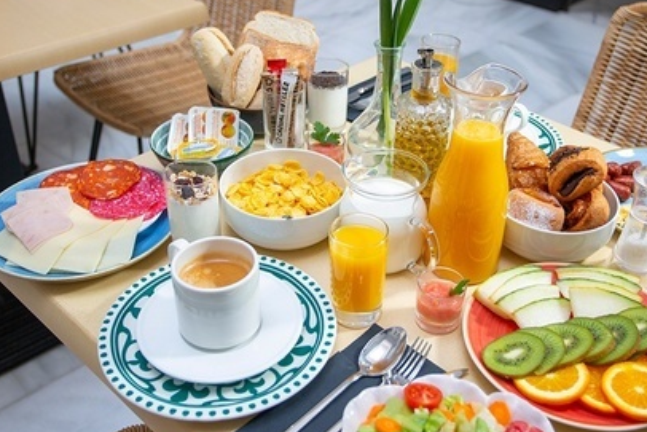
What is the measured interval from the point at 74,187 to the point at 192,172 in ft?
0.83

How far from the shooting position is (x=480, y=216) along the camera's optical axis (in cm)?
102

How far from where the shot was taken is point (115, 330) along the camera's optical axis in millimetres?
979

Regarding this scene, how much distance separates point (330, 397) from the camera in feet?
2.93

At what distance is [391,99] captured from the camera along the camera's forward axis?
3.93ft

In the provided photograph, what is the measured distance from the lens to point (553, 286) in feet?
3.36

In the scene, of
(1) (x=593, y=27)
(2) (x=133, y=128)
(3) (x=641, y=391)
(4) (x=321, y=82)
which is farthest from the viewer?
(1) (x=593, y=27)

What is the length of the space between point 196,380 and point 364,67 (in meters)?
0.98

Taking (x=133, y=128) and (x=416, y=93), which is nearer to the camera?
(x=416, y=93)

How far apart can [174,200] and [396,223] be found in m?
0.32

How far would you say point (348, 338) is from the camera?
99 centimetres

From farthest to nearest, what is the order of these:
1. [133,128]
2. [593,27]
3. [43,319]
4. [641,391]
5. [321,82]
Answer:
[593,27] > [133,128] > [321,82] > [43,319] > [641,391]

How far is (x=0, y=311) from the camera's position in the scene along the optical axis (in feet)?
6.92

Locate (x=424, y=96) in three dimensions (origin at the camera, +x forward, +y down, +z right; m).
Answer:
(1.15, -0.19, 0.16)

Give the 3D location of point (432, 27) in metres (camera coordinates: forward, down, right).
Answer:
(3.99, -1.02, 0.59)

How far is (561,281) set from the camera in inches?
40.6

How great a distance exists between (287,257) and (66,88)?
1.37 metres

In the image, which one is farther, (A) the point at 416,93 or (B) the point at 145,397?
(A) the point at 416,93

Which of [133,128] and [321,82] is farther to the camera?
[133,128]

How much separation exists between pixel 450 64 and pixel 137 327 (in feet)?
2.38

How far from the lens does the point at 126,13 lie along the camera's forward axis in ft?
6.03

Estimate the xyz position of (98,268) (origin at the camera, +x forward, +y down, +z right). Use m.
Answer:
(1.09, 0.08, -0.32)

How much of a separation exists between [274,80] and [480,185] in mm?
411
